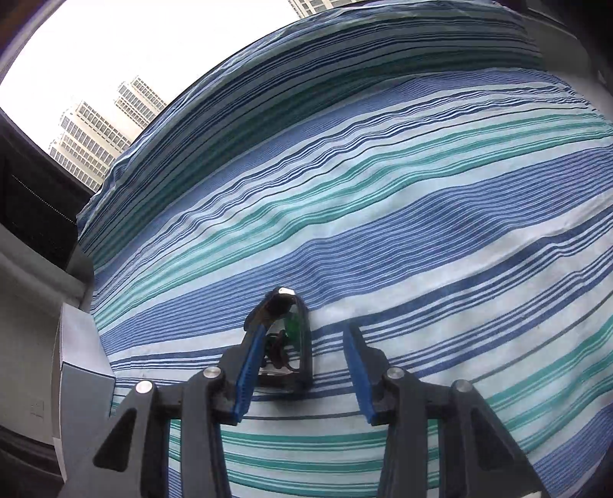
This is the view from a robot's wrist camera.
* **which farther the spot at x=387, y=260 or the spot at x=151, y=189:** the spot at x=151, y=189
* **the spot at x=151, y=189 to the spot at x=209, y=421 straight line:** 0.445 metres
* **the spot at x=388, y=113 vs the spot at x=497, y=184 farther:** the spot at x=388, y=113
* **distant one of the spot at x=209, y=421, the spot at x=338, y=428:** the spot at x=338, y=428
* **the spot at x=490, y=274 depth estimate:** 0.106 metres
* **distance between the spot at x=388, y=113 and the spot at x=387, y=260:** 0.178 metres
